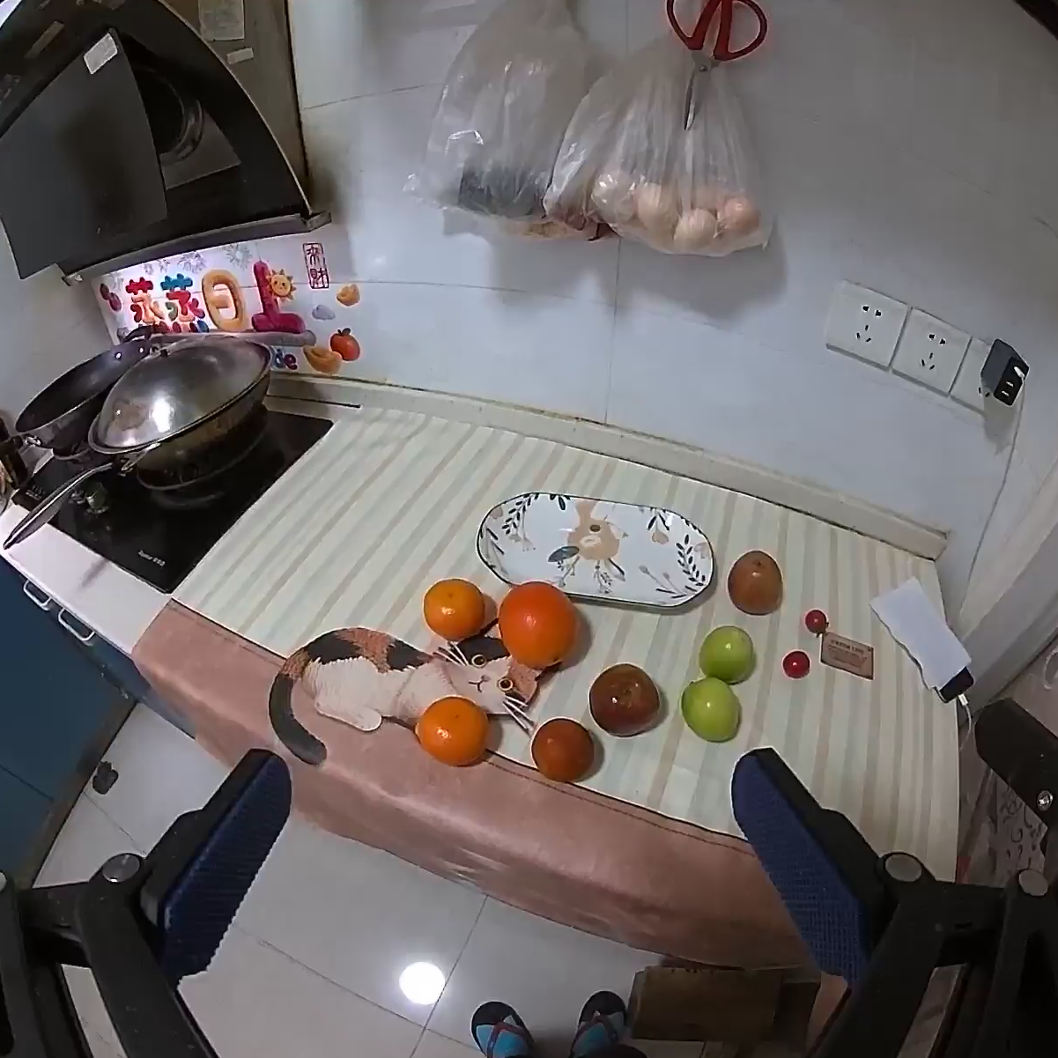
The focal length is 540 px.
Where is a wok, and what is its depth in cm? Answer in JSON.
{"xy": [174, 403], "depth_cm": 61.5}
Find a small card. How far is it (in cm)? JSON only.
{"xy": [845, 654], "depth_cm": 54.4}
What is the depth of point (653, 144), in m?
0.372
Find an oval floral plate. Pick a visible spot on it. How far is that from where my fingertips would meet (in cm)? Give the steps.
Where the fingertips would meet: pixel (508, 735), depth ≈ 13.1 cm
Oval floral plate: pixel (604, 551), depth ≈ 64.3 cm
Ahead = object depth - fingertip depth = 64.3 - 13.1 = 51.2 cm
Right of the fingertips ≈ 11.5 cm
Down from the fingertips ≈ -8.7 cm
Distance = sqrt(ahead^2 + right^2 + down^2) = sqrt(51.2^2 + 11.5^2 + (-8.7)^2) = 53.2 cm
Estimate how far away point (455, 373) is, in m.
0.782
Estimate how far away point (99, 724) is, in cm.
121.2
